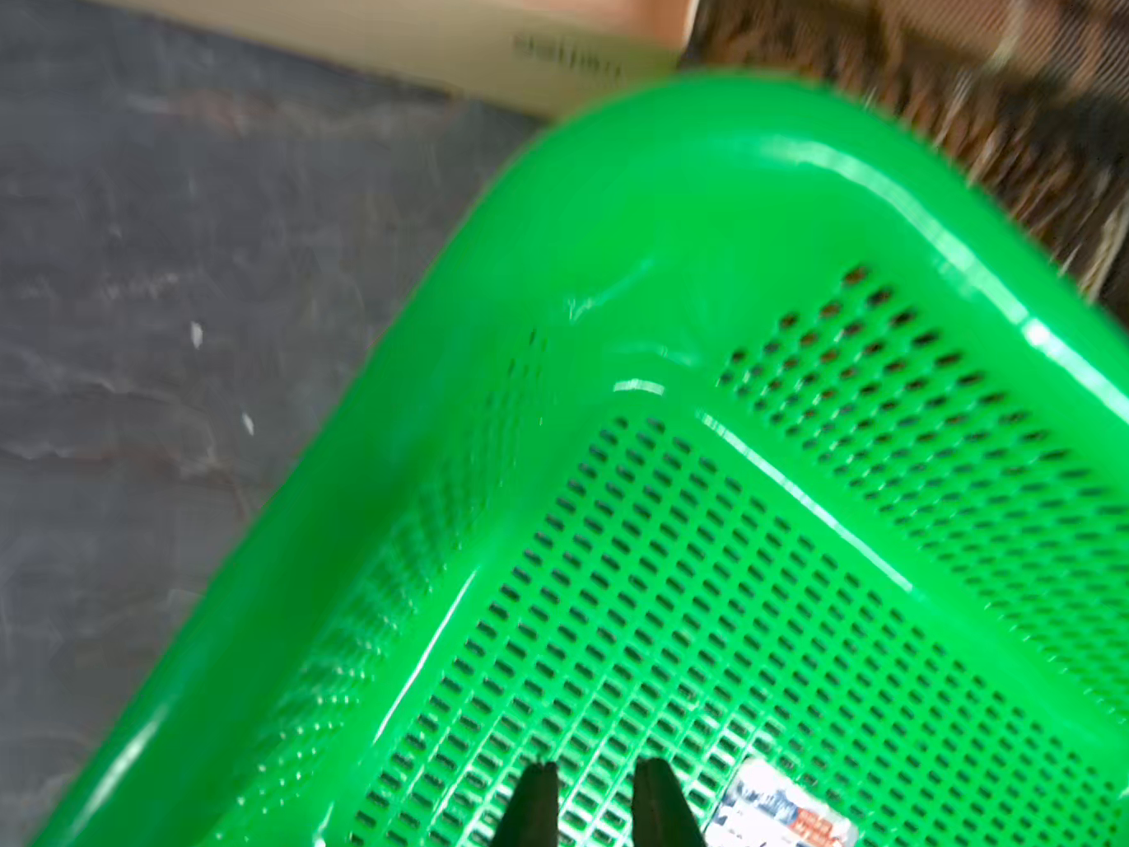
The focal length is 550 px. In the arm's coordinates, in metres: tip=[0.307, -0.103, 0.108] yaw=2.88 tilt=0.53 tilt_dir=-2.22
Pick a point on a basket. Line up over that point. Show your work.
Basket: pixel (753, 145)
Where the gripper would land: (539, 640)
Gap right in the picture: about 0.027 m
Gap up in the picture: about 0.104 m
Picture right, in the arm's axes = (cos(yaw), sin(yaw)) = (cos(2.88), sin(2.88)) = (-0.966, 0.259)
Picture up, in the arm's axes = (-sin(yaw), cos(yaw)) = (-0.259, -0.966)
Move = gap right * picture right + gap up * picture up = 0.027 * (-0.966, 0.259) + 0.104 * (-0.259, -0.966) = (-0.053, -0.093) m
Goal = tip + move = (0.307, -0.103) + (-0.053, -0.093) = (0.254, -0.196) m
Distance to move = sqrt((-0.053)^2 + (-0.093)^2) = 0.107 m
Already lined up (within 0.02 m)? 0.107 >= 0.02, so no
